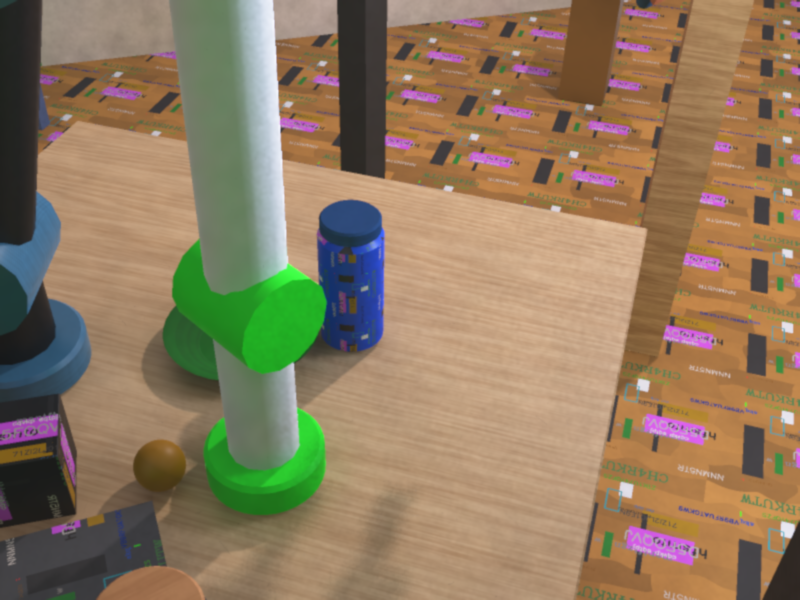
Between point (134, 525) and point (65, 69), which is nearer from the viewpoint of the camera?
point (134, 525)

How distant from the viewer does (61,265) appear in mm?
1022

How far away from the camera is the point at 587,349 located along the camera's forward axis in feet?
3.077

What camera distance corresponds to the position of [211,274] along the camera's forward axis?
0.649m

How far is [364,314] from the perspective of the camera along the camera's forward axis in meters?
0.893

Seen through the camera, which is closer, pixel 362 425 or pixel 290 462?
pixel 290 462

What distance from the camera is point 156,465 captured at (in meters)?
0.766

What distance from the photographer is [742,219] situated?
8.265ft

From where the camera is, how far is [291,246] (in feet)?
3.467

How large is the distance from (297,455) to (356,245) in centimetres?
19.1

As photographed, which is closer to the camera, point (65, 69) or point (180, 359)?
point (180, 359)

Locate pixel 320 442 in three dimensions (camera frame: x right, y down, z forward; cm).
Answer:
(-6.6, 11.9, 79.3)

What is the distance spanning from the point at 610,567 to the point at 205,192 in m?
1.305

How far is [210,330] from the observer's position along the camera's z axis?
2.204 ft

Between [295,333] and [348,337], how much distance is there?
0.752 feet

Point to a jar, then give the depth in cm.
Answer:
[351, 274], 85.8 cm

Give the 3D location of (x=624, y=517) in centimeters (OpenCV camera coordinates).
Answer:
(41.7, 40.4, 176.7)

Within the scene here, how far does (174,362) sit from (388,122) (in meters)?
2.058
